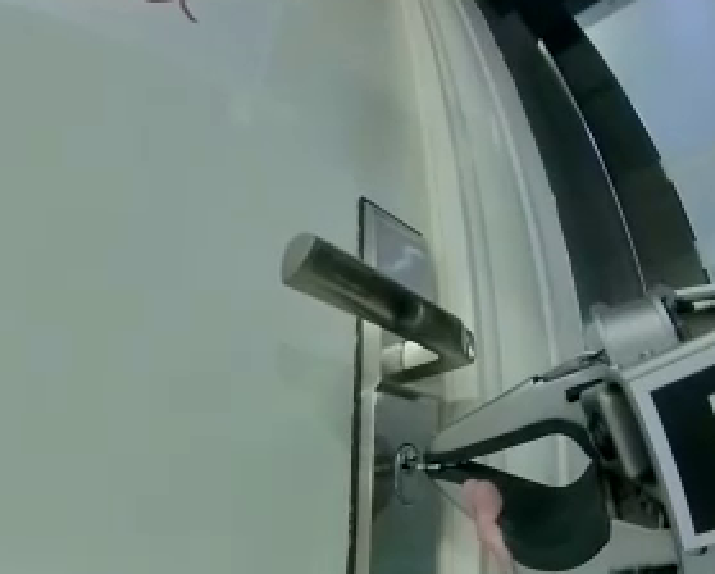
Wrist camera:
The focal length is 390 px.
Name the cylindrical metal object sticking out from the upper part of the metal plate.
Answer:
A door handle
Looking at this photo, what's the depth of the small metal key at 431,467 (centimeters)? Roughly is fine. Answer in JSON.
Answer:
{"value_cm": 19}
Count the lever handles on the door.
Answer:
One lever handle
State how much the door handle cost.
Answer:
The photo can't show what the door handle cost.
